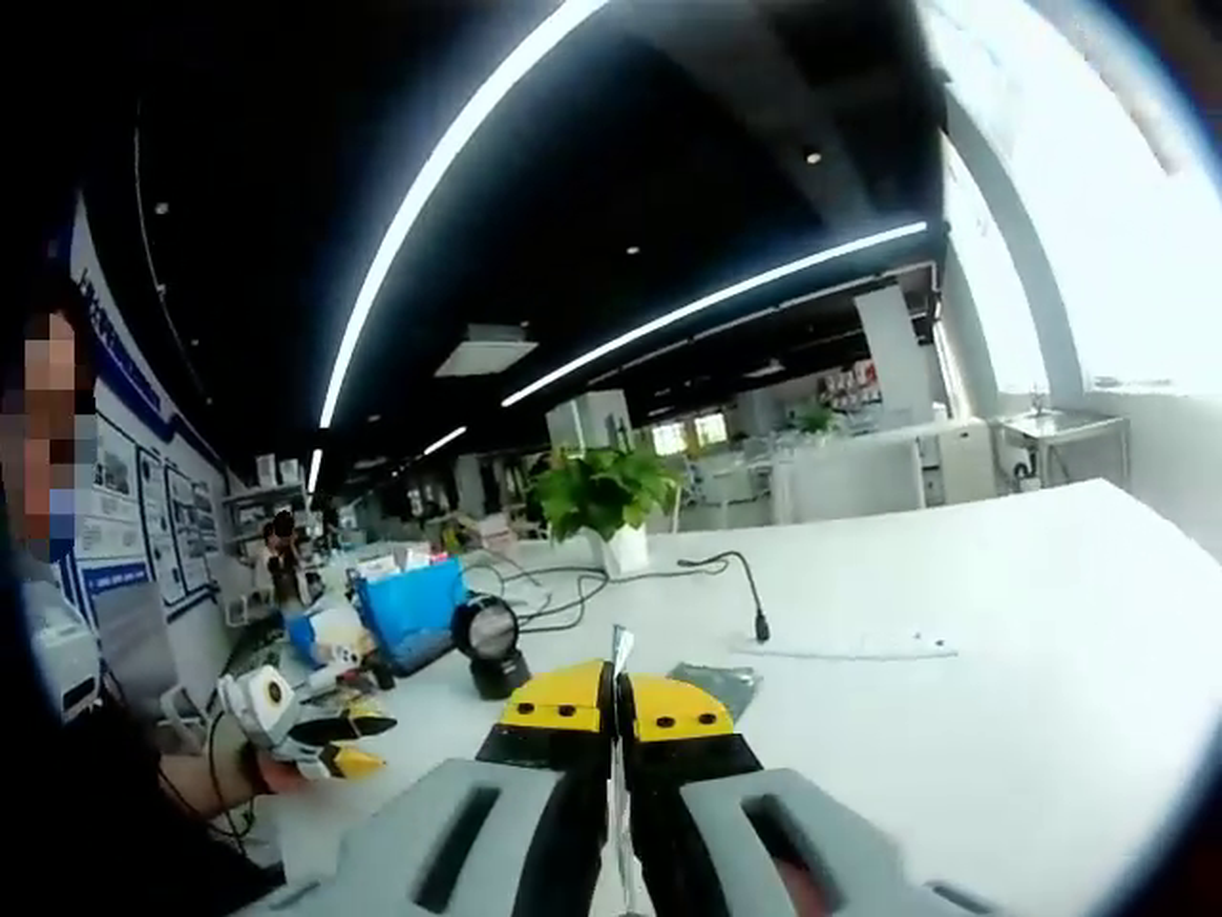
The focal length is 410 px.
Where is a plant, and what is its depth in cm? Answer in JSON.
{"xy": [604, 491], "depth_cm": 91.4}
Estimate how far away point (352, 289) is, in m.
2.323
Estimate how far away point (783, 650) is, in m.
0.433
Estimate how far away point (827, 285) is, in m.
4.181
